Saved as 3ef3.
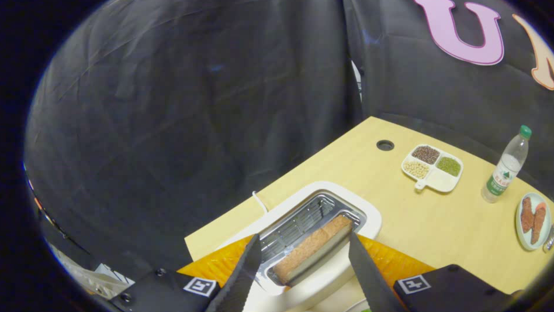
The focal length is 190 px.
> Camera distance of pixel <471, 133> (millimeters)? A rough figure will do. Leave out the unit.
386
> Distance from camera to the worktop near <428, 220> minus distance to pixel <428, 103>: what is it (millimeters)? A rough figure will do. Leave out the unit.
-219
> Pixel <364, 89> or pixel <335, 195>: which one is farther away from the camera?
pixel <364, 89>
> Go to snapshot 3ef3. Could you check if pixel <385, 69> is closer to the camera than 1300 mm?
yes
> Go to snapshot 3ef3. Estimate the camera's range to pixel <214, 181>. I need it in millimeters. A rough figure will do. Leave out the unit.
659
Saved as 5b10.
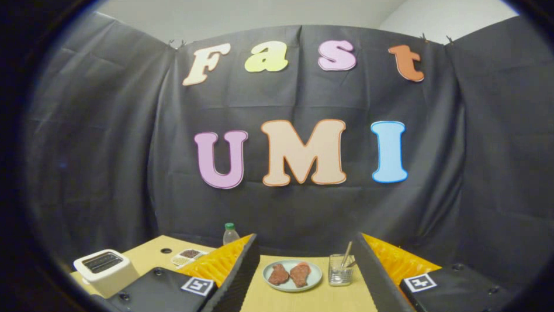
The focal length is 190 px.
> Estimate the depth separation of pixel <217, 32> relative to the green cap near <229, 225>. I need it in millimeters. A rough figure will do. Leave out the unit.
669
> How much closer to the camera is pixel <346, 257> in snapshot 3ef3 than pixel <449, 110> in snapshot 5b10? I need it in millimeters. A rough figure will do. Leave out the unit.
517
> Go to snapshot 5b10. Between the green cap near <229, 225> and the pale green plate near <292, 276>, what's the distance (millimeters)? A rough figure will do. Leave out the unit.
284
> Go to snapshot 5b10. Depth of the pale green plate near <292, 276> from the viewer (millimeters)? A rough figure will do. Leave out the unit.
515
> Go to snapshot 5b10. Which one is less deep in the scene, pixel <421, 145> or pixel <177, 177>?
pixel <421, 145>
